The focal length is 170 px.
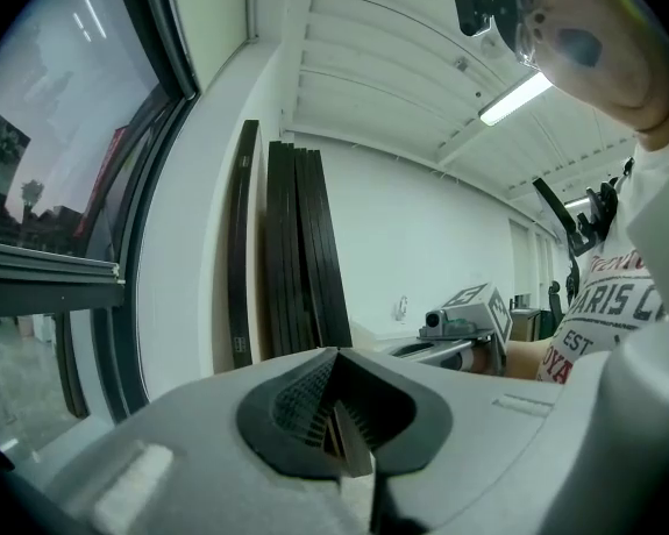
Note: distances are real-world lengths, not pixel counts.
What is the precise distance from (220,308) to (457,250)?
8.142 feet

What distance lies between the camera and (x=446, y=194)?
2.078 meters

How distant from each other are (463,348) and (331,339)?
1.945ft

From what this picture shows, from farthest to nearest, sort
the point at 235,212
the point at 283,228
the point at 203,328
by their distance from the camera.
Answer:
1. the point at 283,228
2. the point at 235,212
3. the point at 203,328

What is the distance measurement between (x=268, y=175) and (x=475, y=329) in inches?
32.54

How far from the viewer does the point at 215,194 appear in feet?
1.576

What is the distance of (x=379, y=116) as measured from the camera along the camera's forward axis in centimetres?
151.1

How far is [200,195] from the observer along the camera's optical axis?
46.5 centimetres

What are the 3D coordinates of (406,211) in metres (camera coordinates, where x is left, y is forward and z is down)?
(-0.829, 1.887, -0.648)

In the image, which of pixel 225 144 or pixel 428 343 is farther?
pixel 225 144

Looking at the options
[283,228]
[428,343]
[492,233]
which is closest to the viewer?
[428,343]

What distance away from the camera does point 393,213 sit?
1.844 m

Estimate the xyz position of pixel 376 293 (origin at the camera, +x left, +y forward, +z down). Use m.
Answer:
(-0.410, 1.689, 0.257)

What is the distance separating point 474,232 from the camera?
211.9 cm

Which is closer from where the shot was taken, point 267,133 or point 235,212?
point 235,212

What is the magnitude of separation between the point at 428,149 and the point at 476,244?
1.464 meters

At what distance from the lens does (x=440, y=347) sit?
14.6 cm

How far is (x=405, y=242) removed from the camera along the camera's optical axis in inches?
71.93

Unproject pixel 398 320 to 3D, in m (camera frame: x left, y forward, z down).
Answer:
(-0.651, 1.696, 0.540)

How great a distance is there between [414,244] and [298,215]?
1542mm

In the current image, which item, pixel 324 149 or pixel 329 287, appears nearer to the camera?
pixel 329 287

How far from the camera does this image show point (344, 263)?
1.663 metres

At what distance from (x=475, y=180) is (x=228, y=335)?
341.1 centimetres
